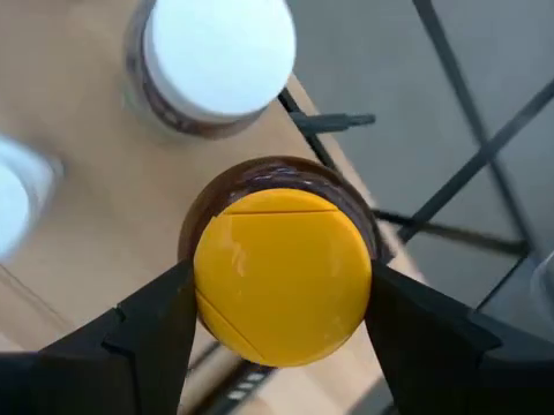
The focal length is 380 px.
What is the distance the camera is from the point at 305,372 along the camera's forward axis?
1.160 ft

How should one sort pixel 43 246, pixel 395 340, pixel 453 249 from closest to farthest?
pixel 395 340
pixel 43 246
pixel 453 249

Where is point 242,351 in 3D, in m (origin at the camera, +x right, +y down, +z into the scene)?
(-0.009, 0.038, 0.098)

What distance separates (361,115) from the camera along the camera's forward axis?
298 millimetres

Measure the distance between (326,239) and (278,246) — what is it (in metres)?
0.01

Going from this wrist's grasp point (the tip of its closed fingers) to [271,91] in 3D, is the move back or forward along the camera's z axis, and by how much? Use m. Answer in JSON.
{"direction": "forward", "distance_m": 0.020}

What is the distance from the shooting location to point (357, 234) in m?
0.10

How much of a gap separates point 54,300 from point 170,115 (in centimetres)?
15.3

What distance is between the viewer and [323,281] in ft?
0.31

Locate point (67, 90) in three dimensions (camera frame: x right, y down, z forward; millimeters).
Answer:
(-120, -67, 203)

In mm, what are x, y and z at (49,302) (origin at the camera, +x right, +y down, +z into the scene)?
(-138, 58, 214)

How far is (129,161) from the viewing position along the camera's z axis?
0.22 m

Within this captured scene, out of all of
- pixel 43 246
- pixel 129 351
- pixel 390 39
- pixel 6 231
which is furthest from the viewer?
pixel 390 39

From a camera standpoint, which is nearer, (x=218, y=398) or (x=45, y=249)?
(x=45, y=249)

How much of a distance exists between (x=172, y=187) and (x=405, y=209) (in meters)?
1.41

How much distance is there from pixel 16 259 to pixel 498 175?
6.239 feet

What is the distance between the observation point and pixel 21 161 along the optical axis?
5.60 inches

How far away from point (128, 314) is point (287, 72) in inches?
3.83

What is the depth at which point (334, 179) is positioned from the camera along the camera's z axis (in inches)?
4.85

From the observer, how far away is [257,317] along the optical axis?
96 millimetres

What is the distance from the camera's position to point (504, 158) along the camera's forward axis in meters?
1.73

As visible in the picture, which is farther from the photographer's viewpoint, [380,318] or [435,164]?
[435,164]

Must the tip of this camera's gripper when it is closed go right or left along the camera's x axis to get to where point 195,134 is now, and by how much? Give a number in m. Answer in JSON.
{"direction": "left", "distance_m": 0.036}

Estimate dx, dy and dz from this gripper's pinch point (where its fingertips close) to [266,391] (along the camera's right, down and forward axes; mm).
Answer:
(-12, 148, 226)

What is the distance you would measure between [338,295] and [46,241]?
0.19 m

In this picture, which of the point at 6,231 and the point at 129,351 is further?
the point at 6,231

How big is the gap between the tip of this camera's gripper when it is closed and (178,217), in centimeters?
14.7
